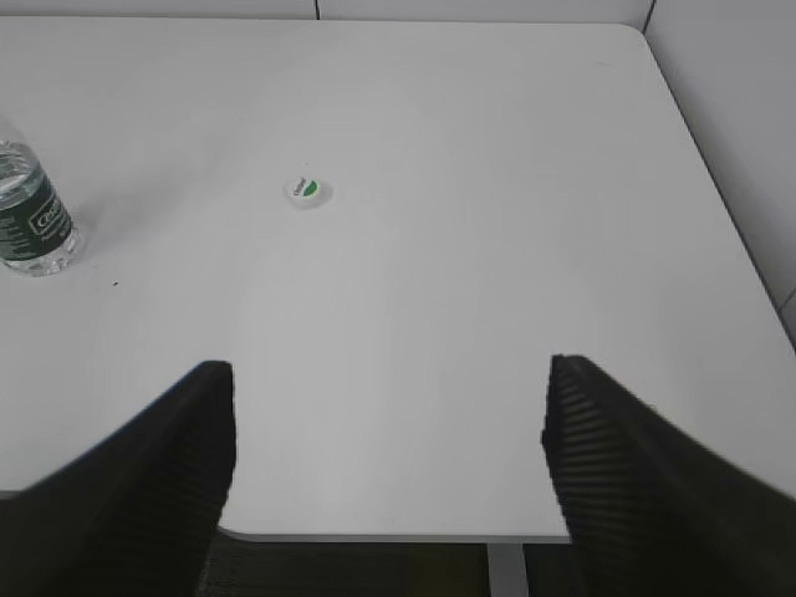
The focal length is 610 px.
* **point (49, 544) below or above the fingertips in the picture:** below
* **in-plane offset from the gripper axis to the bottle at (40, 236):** left by 10.1 in, down by 3.5 in
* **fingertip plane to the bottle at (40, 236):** 13.1 in
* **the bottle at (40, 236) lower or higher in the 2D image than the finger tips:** higher
